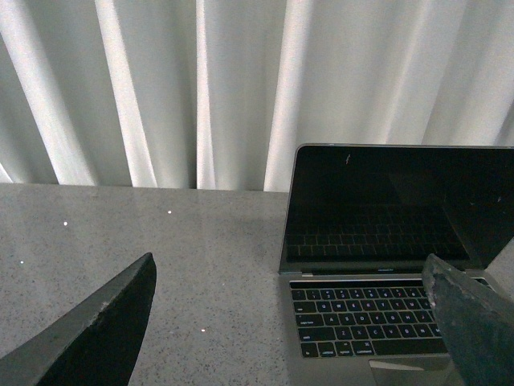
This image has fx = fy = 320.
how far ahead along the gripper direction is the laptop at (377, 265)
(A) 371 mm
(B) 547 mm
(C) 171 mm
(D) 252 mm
(D) 252 mm
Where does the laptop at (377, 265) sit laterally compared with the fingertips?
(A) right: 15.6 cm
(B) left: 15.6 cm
(A) right: 15.6 cm
